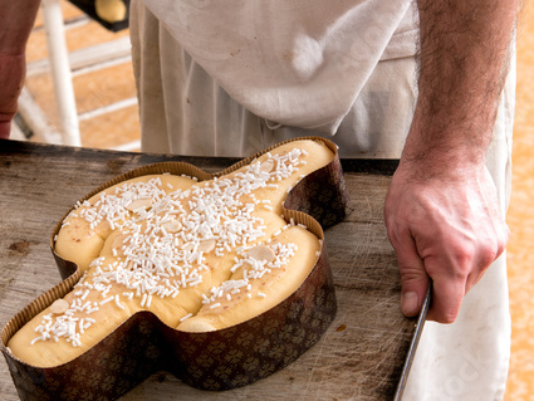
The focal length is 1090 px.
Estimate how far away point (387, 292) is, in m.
0.848
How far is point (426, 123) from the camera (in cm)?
87.1
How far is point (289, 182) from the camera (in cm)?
88.4
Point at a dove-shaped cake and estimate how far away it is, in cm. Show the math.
Position in the image: (179, 253)
Endpoints: (8, 343), (332, 157)
Apparent size = √((332 − 8)² + (343 − 157)²) = 374 px
Actual size ≈ 28.5 cm
Distance from the camera = focal length × actual size ÷ apparent size = 1090 × 28.5 ÷ 374 = 83.1 cm
